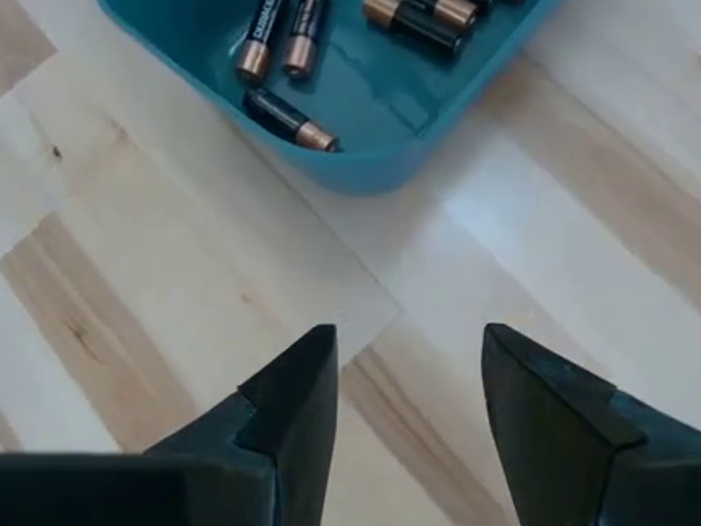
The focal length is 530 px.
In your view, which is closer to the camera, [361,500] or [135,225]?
[361,500]

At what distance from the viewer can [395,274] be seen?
9.04 inches

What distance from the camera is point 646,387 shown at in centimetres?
20.5

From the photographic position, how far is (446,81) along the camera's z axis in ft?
0.789

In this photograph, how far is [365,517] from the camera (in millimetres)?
210

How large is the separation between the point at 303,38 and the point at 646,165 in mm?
163

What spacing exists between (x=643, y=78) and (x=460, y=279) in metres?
0.123

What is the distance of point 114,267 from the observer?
249 mm

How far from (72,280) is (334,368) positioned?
0.206 m

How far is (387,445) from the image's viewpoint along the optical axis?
0.705 feet

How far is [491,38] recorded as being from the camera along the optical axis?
0.790 ft

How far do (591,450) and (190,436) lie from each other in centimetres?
4.8

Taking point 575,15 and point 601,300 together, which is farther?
point 575,15

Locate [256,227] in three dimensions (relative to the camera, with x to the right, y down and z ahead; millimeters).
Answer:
(-43, -16, 243)

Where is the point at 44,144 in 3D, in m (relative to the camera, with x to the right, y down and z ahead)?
(-0.156, -0.060, 0.268)

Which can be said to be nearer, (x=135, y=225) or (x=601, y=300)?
(x=601, y=300)

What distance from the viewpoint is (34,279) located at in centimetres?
25.3

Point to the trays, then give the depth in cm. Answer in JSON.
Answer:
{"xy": [374, 110], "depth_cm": 24.3}
